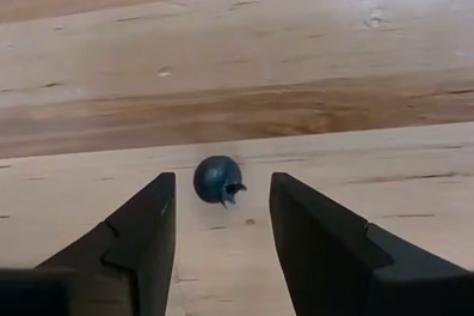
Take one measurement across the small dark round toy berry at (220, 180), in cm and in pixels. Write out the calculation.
Actual span ≈ 1.5 cm
Endpoints: (194, 188), (241, 175)
Apparent span = √((241 - 194)² + (188 - 175)²) = 49 px
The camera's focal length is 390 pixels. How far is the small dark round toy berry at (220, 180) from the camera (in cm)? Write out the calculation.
Depth = focal length · actual span / apparent span = 390 · 1.5 / 49 = 11.9 cm
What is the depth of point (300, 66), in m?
0.11
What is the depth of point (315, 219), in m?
0.08
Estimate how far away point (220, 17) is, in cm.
10.7
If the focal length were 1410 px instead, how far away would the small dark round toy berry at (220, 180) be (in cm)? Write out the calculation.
Depth = focal length · actual span / apparent span = 1410 · 1.5 / 49 = 43.2 cm
